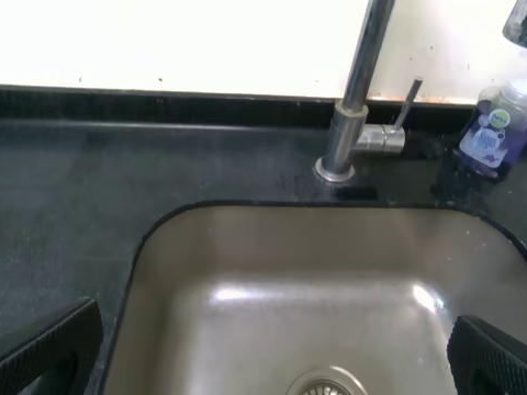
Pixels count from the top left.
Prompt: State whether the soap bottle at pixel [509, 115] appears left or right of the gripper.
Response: Right

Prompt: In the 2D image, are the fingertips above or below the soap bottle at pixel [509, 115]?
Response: Below

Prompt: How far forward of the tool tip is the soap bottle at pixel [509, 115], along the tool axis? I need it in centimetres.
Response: 34.9 centimetres

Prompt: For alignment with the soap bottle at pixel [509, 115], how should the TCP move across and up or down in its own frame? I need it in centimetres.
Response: Right: 26.6 centimetres; down: 3.4 centimetres

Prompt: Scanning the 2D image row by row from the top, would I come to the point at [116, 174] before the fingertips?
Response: Yes

